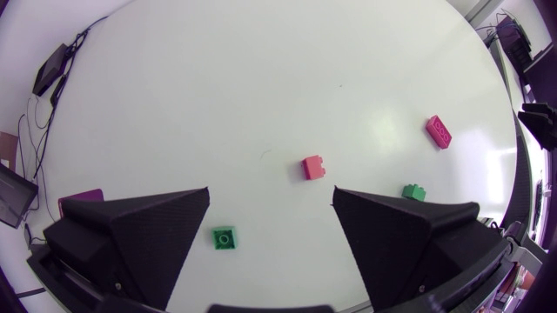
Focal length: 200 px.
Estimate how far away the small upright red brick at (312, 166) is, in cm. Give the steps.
Actual size: about 3.1 cm
Opposite edges: (310, 157), (315, 179)
Size in the image = sqrt((315 - 310)^2 + (179 - 157)^2) = 23 px
Depth = focal length * actual size / size in the image = 200 * 3.1 / 23 = 27.0 cm
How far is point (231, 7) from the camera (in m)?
0.357
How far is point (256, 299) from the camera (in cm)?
25.0
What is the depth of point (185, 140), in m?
0.302
